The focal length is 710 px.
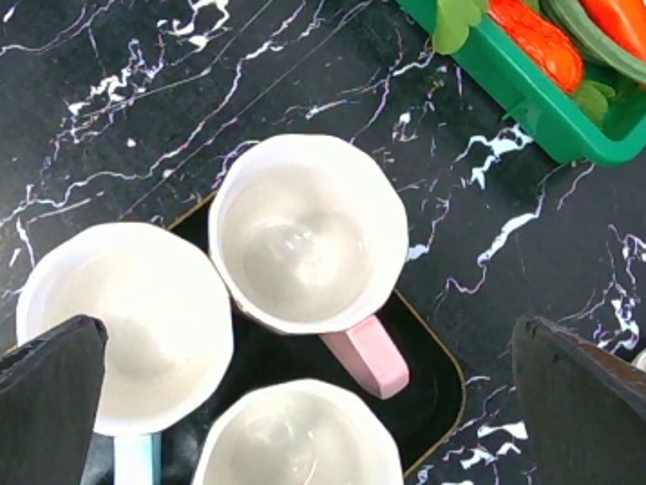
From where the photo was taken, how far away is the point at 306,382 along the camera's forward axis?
0.278 meters

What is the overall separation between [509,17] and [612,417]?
337mm

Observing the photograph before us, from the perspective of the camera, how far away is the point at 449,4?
0.363m

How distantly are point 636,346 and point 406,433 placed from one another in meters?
0.156

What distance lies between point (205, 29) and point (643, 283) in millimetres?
310

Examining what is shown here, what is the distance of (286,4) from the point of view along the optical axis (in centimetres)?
43.2

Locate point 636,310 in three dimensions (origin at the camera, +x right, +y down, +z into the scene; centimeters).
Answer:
(19.3, 4.2, 43.7)

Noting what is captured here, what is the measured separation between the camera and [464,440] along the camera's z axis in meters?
0.405

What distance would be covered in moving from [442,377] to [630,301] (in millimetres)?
135

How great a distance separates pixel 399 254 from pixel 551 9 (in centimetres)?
20.6

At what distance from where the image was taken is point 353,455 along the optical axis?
0.296 meters

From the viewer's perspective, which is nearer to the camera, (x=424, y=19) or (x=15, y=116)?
(x=15, y=116)

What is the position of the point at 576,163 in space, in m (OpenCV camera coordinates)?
(0.160, -0.050, 0.447)

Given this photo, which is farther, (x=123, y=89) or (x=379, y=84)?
(x=379, y=84)

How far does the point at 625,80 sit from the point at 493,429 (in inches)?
8.62

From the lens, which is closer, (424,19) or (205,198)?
(205,198)

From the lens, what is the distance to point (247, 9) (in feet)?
1.402

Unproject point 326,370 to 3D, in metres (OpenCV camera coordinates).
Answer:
(0.002, 0.071, 0.394)

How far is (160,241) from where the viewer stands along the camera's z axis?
28.0 centimetres

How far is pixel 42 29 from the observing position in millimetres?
404

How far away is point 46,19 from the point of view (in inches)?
15.97
